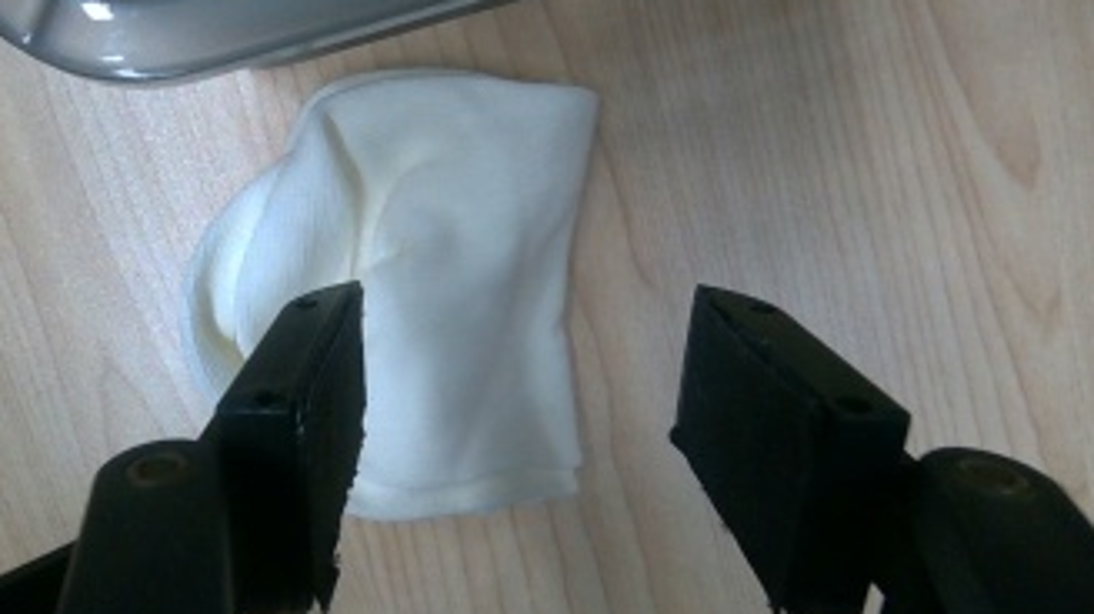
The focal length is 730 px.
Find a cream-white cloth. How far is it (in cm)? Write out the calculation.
Location: (415, 201)
Opposite edges: (376, 515), (397, 75)
Apparent size = √((397 − 376)² + (515 − 75)²) = 441 px
True size ≈ 10.0 cm
Depth = focal length × true size ÷ apparent size = 730 × 10.0 ÷ 441 = 16.6 cm
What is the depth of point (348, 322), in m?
0.10
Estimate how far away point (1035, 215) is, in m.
0.17
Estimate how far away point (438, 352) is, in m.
0.16
